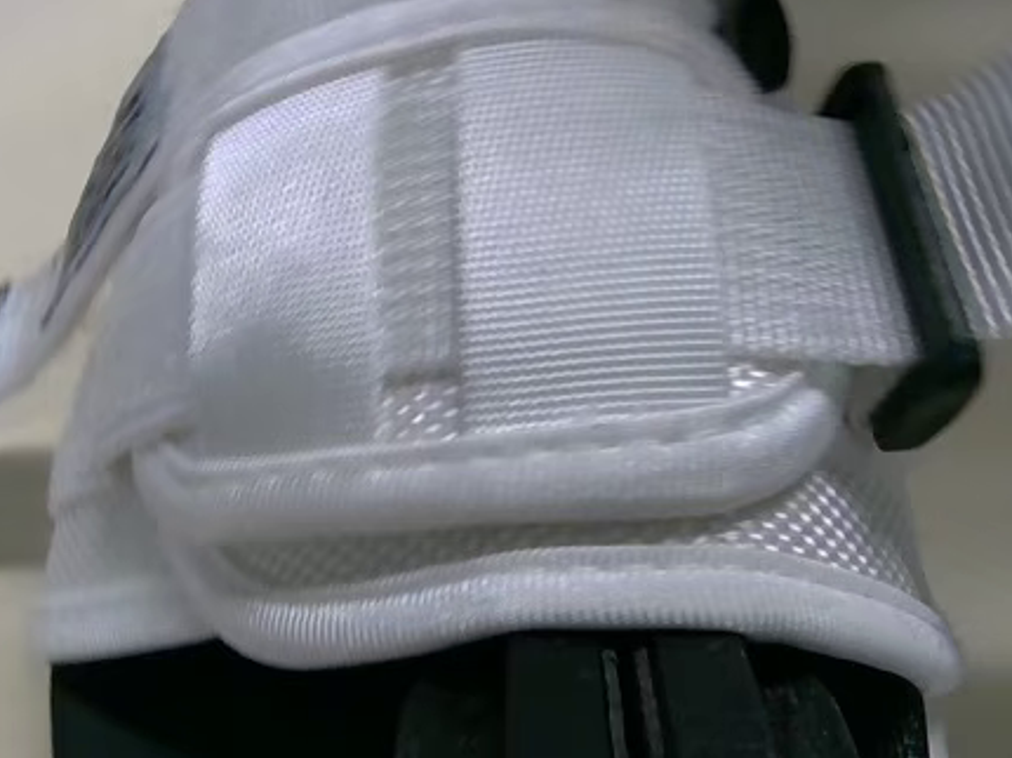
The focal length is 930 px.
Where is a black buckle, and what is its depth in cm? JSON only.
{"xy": [933, 391], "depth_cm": 7.3}
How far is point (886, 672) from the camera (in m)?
0.076
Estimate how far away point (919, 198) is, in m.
0.075
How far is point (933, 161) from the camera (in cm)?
7.9
